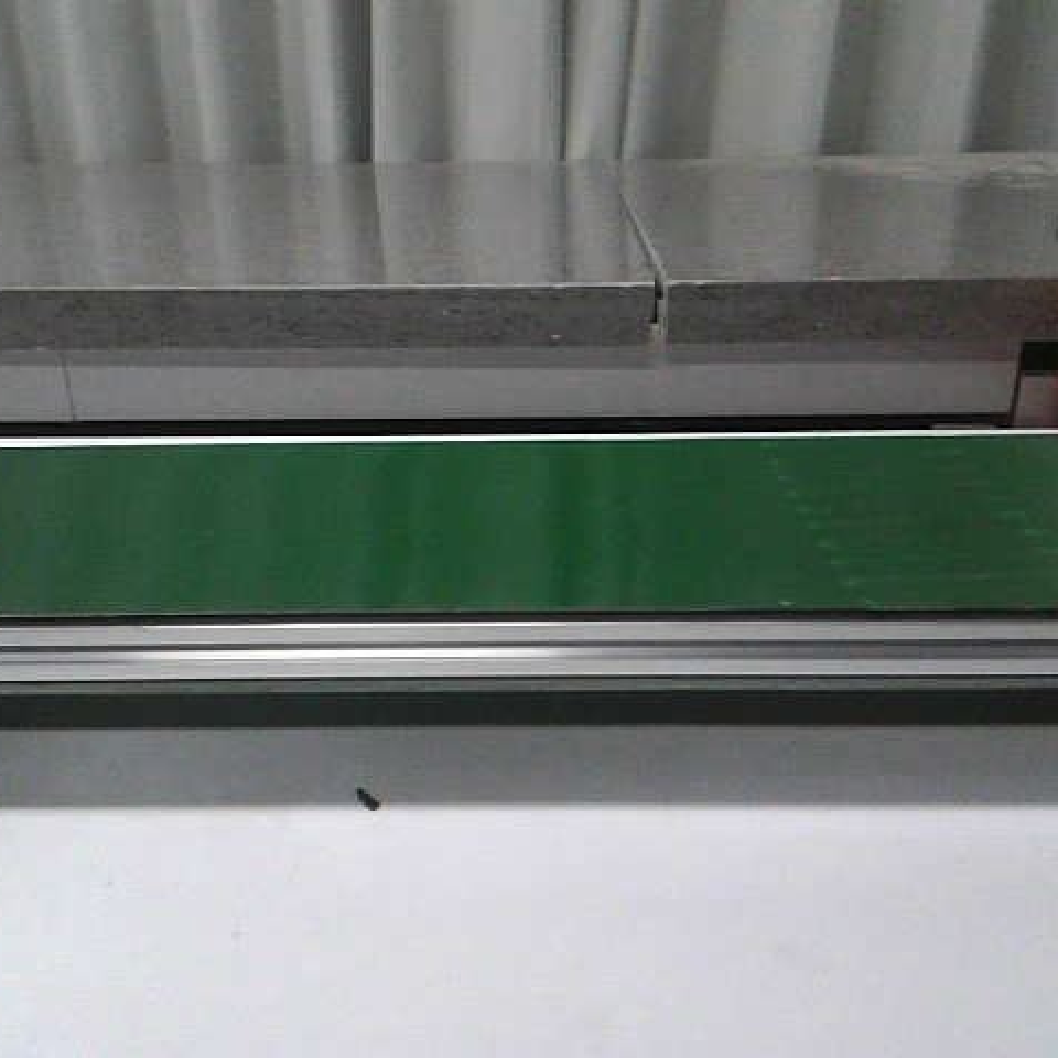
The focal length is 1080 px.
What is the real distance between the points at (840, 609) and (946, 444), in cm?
15.7
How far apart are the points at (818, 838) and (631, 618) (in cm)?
9.2
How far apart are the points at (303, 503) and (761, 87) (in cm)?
102.3
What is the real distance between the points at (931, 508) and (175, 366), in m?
0.47
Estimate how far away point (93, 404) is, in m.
0.70
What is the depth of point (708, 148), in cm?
126.9
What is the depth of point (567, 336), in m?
0.66
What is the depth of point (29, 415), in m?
0.71
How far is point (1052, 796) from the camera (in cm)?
35.9
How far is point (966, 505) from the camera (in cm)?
40.5
